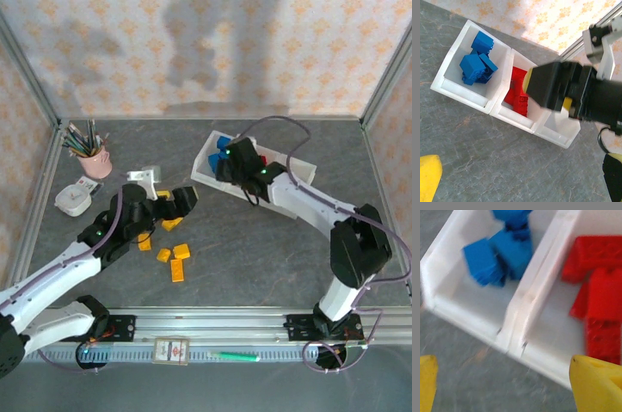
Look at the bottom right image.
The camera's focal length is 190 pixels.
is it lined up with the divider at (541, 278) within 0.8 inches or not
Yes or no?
No
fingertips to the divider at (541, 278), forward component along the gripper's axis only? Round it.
0.09 metres forward.
